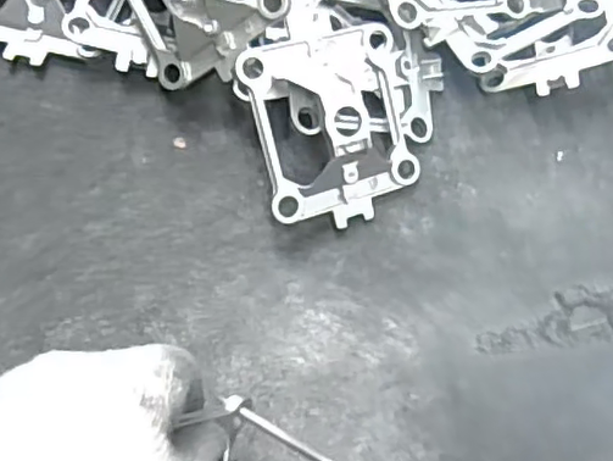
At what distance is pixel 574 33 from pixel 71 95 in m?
0.34

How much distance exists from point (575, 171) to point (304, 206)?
17.7 centimetres

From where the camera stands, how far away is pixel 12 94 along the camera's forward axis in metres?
0.50

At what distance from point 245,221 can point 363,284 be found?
84 mm

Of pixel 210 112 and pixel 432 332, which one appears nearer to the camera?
pixel 432 332

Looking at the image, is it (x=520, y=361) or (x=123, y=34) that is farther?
(x=123, y=34)

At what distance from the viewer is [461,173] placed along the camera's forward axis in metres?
0.46

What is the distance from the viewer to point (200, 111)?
489 millimetres

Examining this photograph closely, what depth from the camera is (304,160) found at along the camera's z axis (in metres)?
0.47

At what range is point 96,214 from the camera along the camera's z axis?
0.47m

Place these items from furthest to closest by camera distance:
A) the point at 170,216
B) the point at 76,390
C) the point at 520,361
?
the point at 170,216, the point at 520,361, the point at 76,390

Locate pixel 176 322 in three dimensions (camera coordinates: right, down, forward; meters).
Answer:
(-0.075, 0.053, 0.436)

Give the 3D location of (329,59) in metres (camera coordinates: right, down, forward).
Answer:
(0.013, -0.099, 0.419)

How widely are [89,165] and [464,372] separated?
10.48 inches

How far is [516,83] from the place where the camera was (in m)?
0.47

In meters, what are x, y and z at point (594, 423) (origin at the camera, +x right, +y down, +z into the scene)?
(0.159, 0.107, 0.395)

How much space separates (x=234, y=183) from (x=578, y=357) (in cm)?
23.4

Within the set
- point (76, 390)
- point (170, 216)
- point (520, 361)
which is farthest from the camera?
point (170, 216)

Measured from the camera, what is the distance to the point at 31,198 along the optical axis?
473 millimetres

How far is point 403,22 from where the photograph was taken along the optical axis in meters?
0.44

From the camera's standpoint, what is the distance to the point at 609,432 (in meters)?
0.39

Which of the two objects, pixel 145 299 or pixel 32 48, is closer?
pixel 145 299
